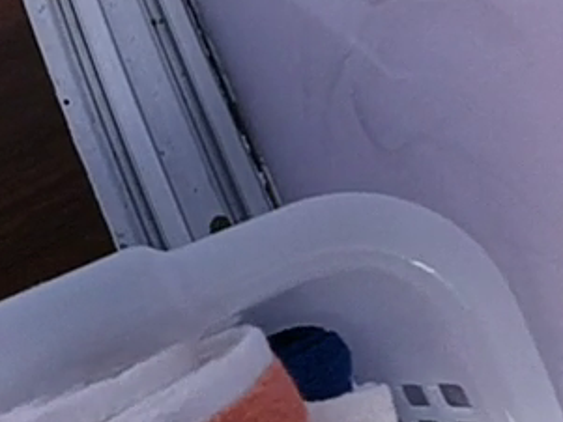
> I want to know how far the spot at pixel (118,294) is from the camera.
0.104 m
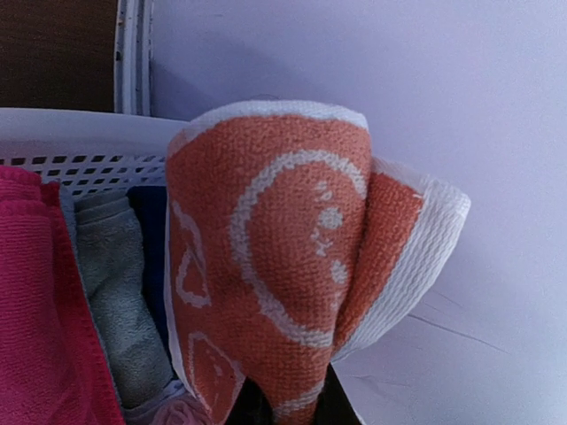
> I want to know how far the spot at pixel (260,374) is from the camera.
0.065 m
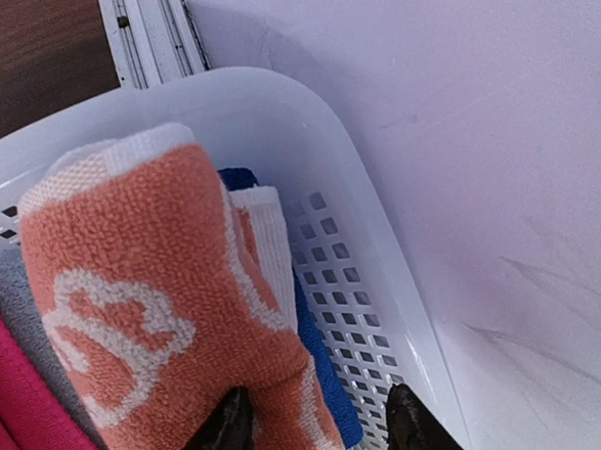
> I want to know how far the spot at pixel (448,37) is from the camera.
0.073 m
